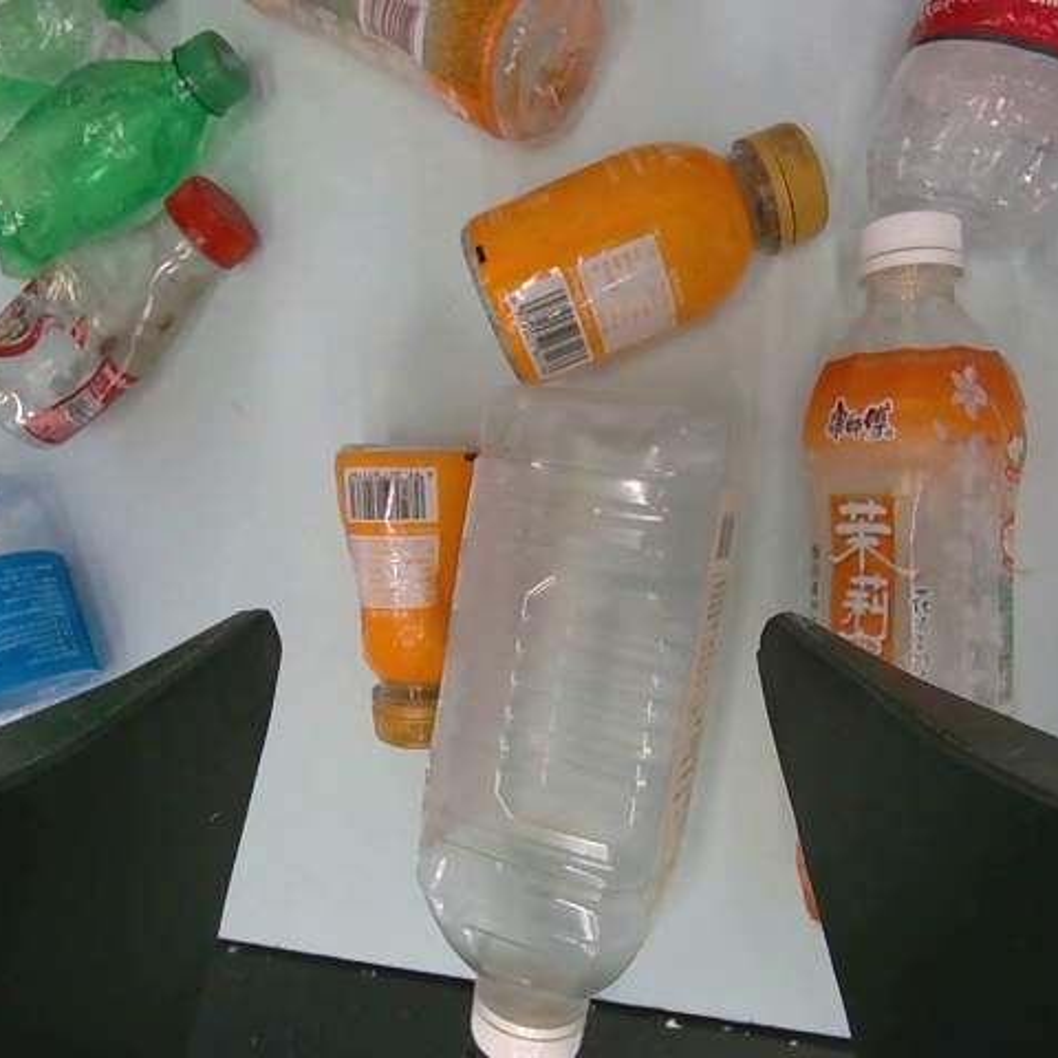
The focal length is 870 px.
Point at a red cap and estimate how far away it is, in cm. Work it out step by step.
Pixel: (201, 210)
Endpoints: (193, 241), (233, 201)
Apparent size = sqrt((233 - 193)^2 + (241 - 201)^2) = 57 px
Actual size: about 2.6 cm
Depth = focal length * actual size / apparent size = 870 * 2.6 / 57 = 39.7 cm
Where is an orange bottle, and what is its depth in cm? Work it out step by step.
Pixel: (618, 254)
Endpoints: (488, 307), (820, 171)
Apparent size = sqrt((820 - 488)^2 + (307 - 171)^2) = 359 px
Actual size: about 11.6 cm
Depth = focal length * actual size / apparent size = 870 * 11.6 / 359 = 28.1 cm
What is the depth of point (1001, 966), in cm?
7.5
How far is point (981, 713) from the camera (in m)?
0.098
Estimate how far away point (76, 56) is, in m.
0.395
